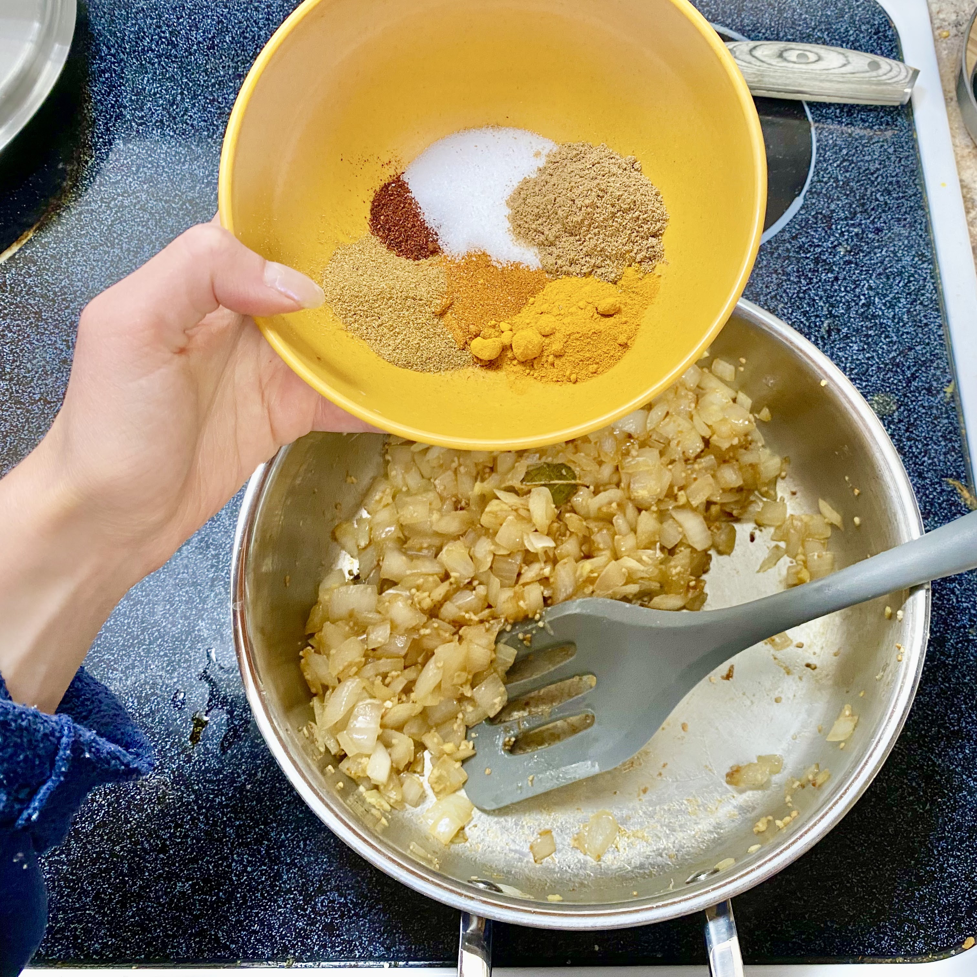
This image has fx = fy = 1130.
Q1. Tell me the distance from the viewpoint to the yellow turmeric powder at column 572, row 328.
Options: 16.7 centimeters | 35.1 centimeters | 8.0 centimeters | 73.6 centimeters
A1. 35.1 centimeters

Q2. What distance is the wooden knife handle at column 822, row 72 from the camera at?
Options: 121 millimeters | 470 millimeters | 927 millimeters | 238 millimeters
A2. 470 millimeters

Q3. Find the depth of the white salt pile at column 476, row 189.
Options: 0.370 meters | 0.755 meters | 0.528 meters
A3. 0.370 meters

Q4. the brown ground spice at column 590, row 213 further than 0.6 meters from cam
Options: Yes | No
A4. No

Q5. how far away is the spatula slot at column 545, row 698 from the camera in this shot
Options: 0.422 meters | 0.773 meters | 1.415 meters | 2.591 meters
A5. 0.422 meters

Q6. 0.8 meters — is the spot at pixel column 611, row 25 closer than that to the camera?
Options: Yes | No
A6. Yes

